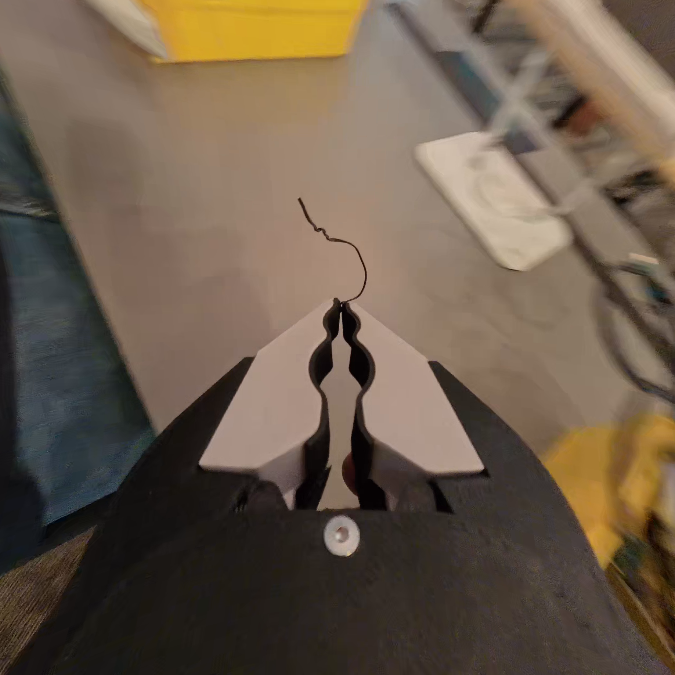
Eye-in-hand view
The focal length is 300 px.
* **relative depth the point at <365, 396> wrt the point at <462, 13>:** -86.3in
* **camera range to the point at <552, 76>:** 94.0in
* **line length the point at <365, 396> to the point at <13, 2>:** 21.3in
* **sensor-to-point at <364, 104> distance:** 16.2in
